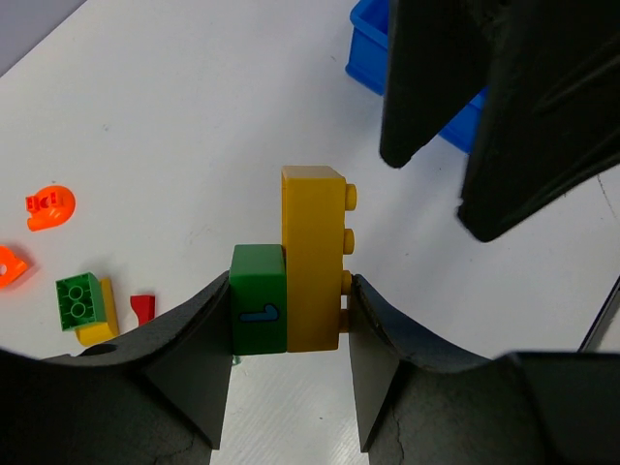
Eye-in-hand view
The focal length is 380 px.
Query: What distance separates the spot at pixel [310, 159] from the camera?
Result: About 0.43 m.
Query: Tell me the distance from the viewpoint to the spot at pixel [354, 93].
Result: About 0.45 m.
Query: Roughly how far is the spot at pixel [379, 222] from the spot at pixel [388, 336] in the actual scene?
Result: About 0.33 m.
